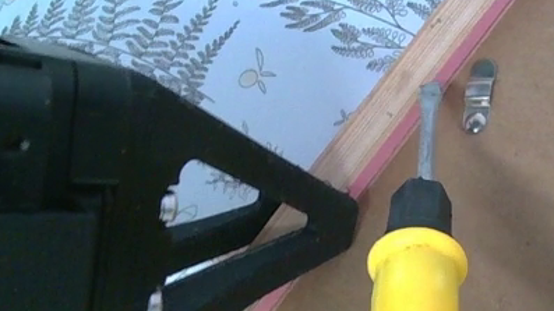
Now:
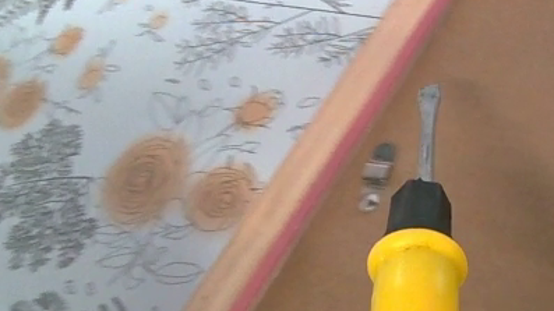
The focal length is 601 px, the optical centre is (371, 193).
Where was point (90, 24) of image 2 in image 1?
out of view
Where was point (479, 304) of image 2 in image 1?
out of view
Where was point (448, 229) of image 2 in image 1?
on the gripper
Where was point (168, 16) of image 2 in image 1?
out of view
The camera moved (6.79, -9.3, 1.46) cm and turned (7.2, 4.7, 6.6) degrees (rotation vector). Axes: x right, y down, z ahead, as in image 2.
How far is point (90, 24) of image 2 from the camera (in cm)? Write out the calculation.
Match in image 1: out of view, so can't triangulate
Depth ≈ 30.5 cm
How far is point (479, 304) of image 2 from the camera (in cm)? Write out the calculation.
Match in image 1: out of view, so can't triangulate
Depth ≈ 16.1 cm
